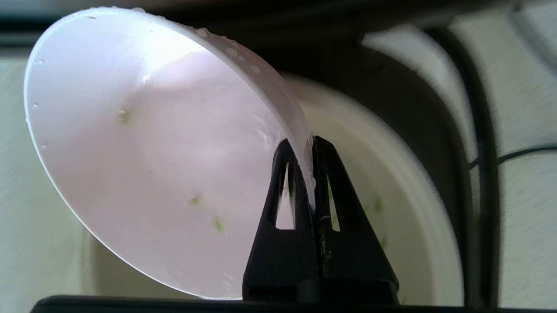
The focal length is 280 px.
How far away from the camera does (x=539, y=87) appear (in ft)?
0.87

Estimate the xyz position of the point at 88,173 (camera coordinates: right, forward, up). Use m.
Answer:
(-0.120, 0.174, -0.010)

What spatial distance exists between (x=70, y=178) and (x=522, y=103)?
382 mm

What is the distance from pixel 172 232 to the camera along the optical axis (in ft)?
0.63

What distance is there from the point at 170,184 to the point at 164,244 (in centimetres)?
4.2

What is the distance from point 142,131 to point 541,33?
1.195 ft

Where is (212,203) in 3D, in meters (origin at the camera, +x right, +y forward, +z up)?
(-0.049, 0.203, -0.033)

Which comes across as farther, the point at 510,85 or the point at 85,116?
the point at 510,85

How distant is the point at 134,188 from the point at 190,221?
44mm

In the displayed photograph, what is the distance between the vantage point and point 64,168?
0.17 m

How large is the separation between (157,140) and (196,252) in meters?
0.08

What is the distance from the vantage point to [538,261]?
0.893 ft

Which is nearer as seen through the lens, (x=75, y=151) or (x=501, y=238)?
(x=75, y=151)

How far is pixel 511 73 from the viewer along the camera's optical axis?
0.885ft

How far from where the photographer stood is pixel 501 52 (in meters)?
0.27

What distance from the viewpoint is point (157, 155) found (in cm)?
19.6

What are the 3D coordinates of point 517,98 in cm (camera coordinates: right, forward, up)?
(23.1, 26.9, 5.8)

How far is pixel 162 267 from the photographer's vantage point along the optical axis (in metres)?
0.18

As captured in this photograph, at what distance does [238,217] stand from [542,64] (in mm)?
316

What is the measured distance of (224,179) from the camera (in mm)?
201

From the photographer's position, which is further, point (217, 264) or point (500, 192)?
point (500, 192)
